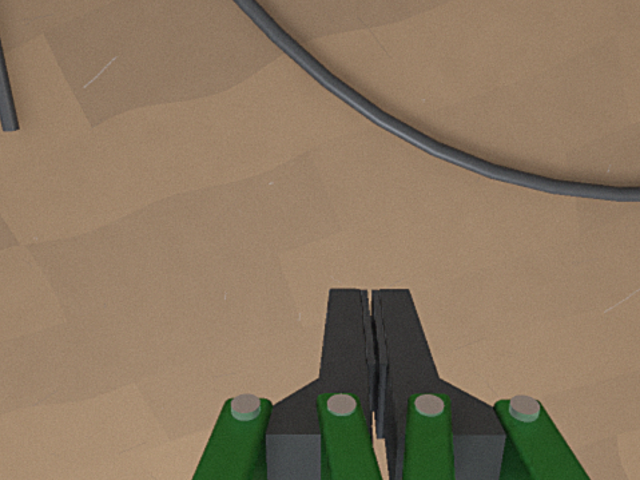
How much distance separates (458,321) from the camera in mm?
328

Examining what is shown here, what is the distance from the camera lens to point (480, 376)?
34.2 centimetres

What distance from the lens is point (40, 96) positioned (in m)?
0.28

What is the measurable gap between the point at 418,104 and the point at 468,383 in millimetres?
148

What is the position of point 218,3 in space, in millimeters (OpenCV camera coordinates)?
(-40, -94, 265)

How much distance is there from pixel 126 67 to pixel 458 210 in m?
0.16

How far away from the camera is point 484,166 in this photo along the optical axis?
287mm

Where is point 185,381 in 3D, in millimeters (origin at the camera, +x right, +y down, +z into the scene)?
(-68, 72, 342)

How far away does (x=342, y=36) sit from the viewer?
270mm

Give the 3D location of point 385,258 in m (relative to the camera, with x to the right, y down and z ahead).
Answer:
(0.031, 0.009, 0.313)

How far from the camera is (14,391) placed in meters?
0.34

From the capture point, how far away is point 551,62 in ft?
0.90

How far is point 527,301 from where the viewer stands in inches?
12.74

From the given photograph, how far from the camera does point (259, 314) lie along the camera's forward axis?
32.6cm
